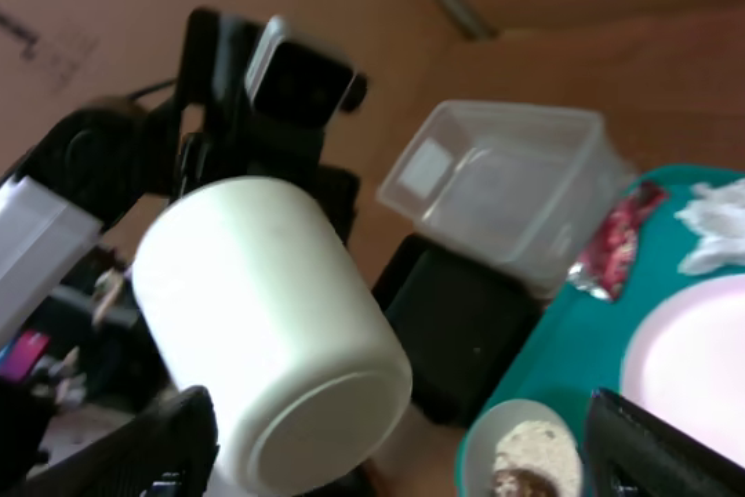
Q: With x growing to the right, is centre_x minus the tissue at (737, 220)'s x less than zero?
[a] no
[b] yes
A: [b]
Q: Would you need to subtract from the tissue's x-coordinate to reach the centre's x?
[a] yes
[b] no
A: [a]
Q: Hit the teal tray at (569, 361) from its left side, as seen in the image: would it move toward the picture's middle?
[a] yes
[b] no
A: [b]
